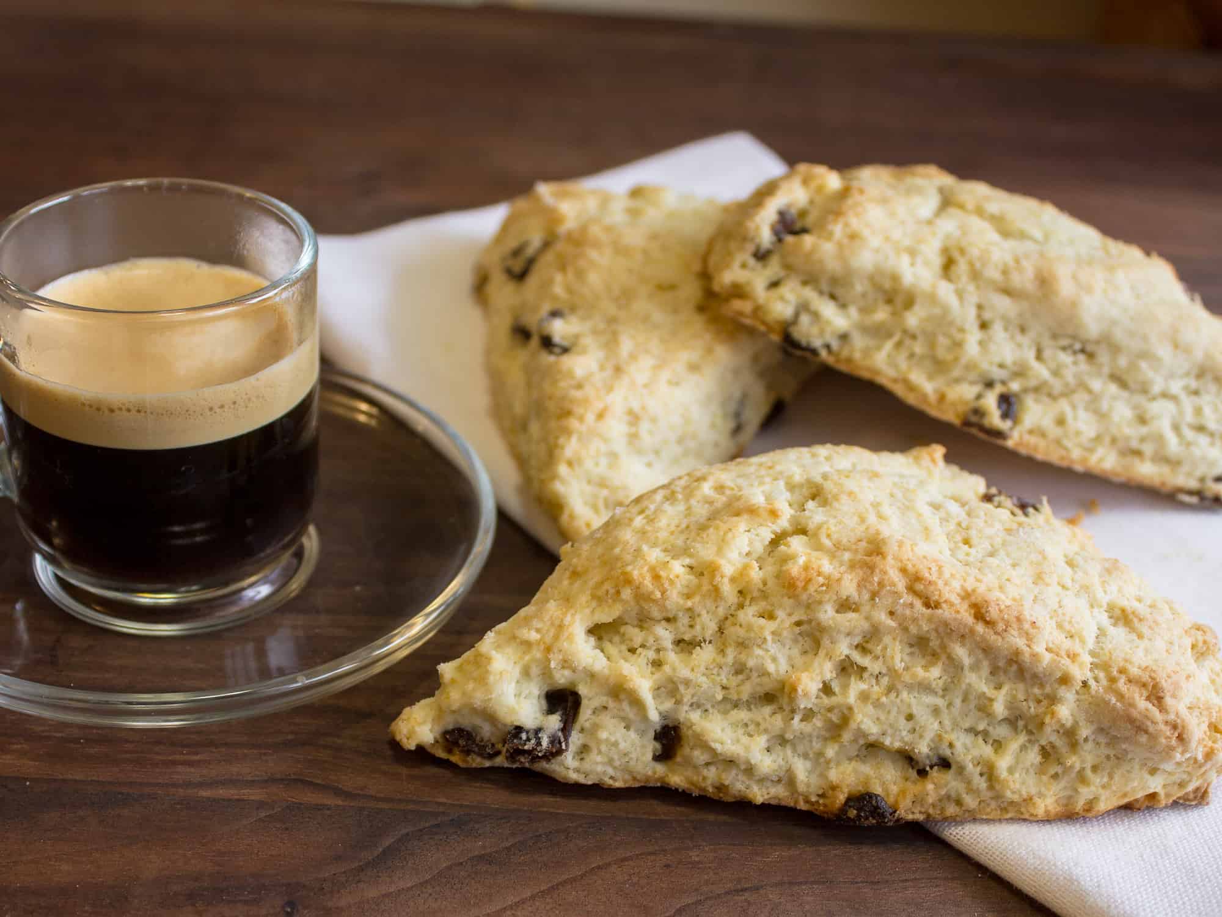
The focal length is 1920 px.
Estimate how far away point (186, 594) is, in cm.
37.0
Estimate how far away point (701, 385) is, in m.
0.407
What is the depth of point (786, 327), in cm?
40.2
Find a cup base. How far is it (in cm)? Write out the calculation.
Position in the image: (183, 604)
Edges: (56, 604), (308, 579)
Size in the image = √((308 − 56)² + (604 − 579)²) = 253 px
Physical size ≈ 4.9 cm
Depth = focal length × physical size / size in the image = 1920 × 4.9 / 253 = 37.2 cm
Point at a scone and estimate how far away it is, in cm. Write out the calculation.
Position in the image: (616, 347)
Edges: (569, 183), (655, 484)
Size in the image = √((655 − 569)² + (484 − 183)²) = 313 px
Physical size ≈ 6.8 cm
Depth = focal length × physical size / size in the image = 1920 × 6.8 / 313 = 41.7 cm
